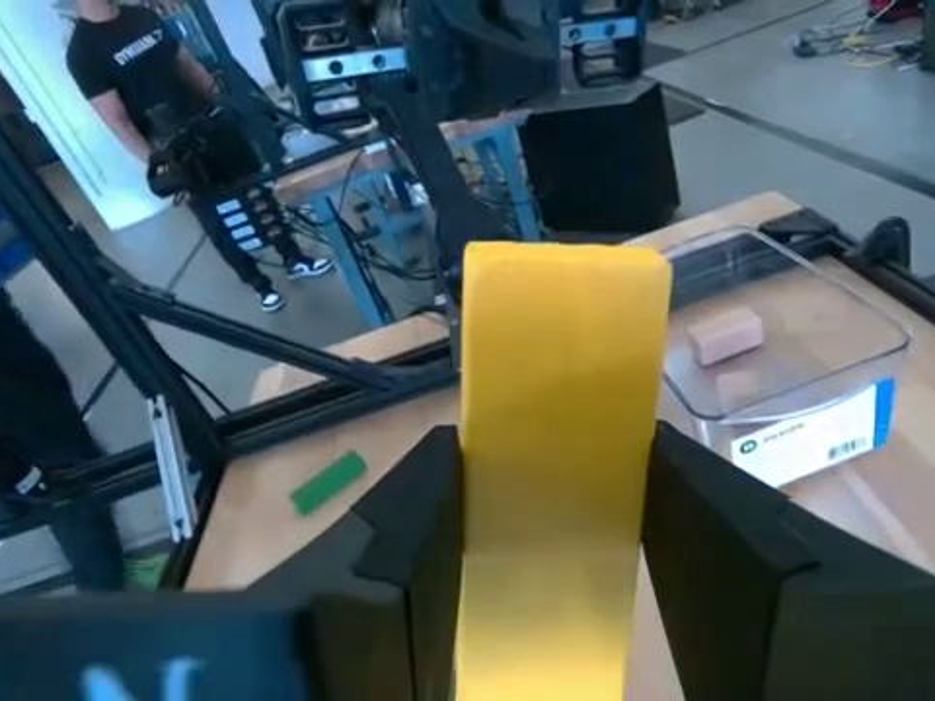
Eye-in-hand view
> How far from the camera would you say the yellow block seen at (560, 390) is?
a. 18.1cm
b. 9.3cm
b.
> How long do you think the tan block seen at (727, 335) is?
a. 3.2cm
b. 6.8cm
b.
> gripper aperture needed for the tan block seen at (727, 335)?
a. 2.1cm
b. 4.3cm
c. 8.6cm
b.
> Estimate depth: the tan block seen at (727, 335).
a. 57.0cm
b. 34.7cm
a.
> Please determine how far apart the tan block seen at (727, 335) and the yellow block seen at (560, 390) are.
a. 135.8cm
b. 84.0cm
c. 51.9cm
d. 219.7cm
c.
